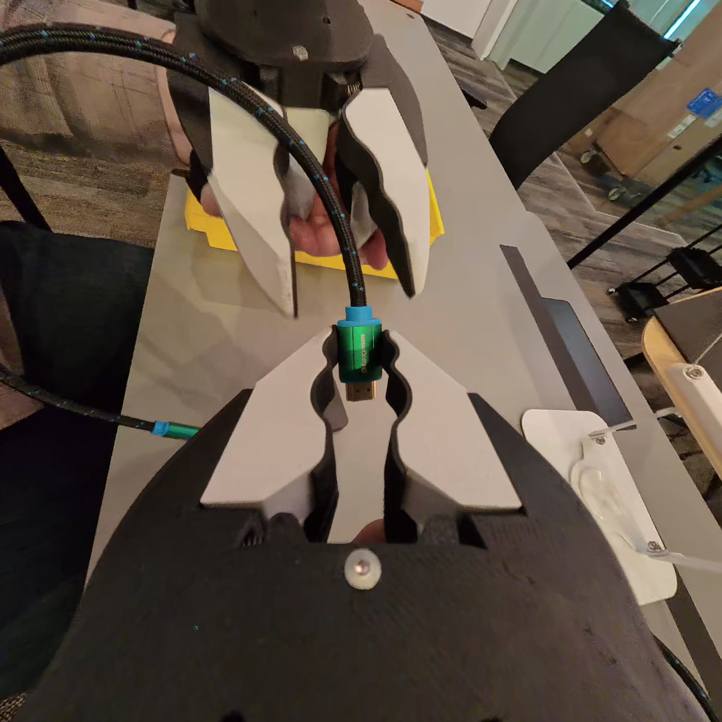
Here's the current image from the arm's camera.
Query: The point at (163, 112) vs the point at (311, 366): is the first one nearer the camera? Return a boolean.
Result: False
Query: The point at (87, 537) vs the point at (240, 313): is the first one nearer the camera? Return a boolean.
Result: True
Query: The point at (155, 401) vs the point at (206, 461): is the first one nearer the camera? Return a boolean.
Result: False
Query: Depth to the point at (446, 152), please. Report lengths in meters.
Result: 0.738 meters.
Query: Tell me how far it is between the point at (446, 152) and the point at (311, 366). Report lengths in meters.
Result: 0.843 meters.
